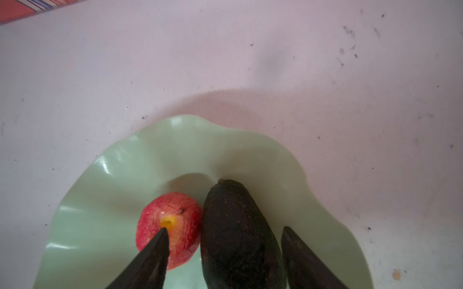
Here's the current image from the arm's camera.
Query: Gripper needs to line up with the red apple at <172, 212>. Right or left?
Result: left
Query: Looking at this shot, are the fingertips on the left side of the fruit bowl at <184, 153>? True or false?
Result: False.
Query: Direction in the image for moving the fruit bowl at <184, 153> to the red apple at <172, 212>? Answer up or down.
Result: down
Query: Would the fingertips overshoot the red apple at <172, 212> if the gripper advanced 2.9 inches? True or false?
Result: True.
